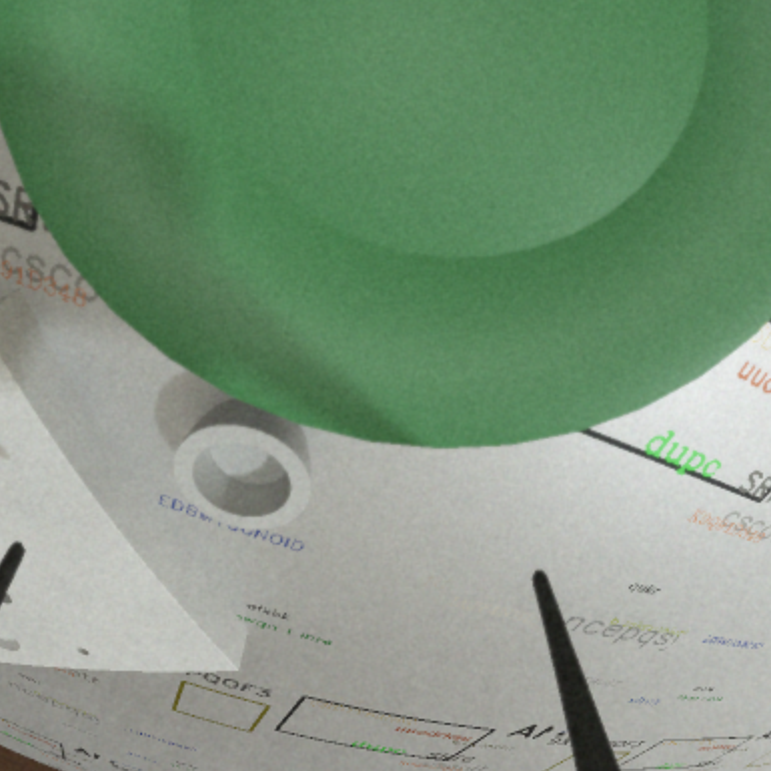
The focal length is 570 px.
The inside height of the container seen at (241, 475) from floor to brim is 1.0 cm.
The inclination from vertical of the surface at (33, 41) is 74°.
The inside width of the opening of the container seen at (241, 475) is 2.2 cm.
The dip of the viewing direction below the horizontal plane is 57°.
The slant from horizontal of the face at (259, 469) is 0°.
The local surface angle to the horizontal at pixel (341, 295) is 27°.
